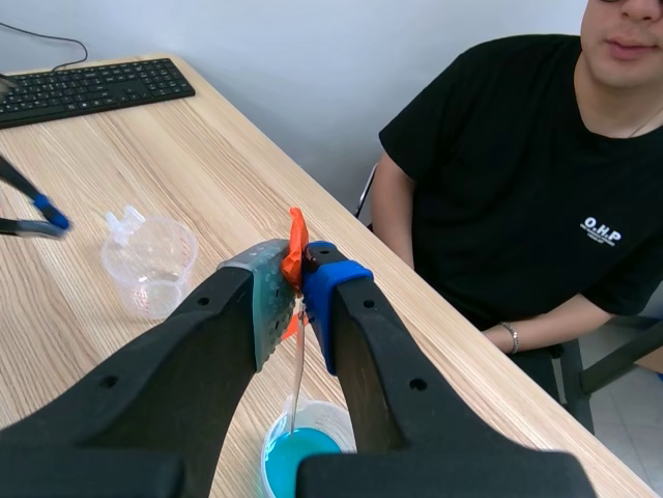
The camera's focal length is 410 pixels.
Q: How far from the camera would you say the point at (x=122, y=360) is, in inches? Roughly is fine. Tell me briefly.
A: The z-distance from the camera to the point at (x=122, y=360) is 3 in.
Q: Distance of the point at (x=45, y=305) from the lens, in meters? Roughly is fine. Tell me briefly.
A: Looking through the camera, the point at (x=45, y=305) is about 0.44 m away.
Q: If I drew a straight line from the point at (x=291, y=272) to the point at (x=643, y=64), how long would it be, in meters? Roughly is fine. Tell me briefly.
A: Going straight from the point at (x=291, y=272) to the point at (x=643, y=64) covers 0.55 m.
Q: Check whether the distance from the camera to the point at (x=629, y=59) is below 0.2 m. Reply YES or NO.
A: NO.
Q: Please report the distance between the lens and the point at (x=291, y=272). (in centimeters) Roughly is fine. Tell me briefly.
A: The camera sees the point at (x=291, y=272) at a depth of 12 cm.
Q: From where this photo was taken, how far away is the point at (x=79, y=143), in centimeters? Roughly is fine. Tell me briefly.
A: The point at (x=79, y=143) sits 62 cm from the camera.
